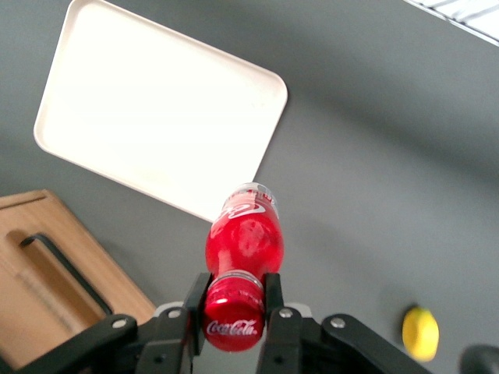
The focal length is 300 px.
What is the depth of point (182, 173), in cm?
50.4
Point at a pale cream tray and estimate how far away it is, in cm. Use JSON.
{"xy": [101, 93], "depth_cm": 48.7}
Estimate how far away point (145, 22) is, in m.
0.47
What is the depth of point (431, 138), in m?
0.49
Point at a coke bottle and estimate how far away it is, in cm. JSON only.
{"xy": [244, 242], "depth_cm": 15.1}
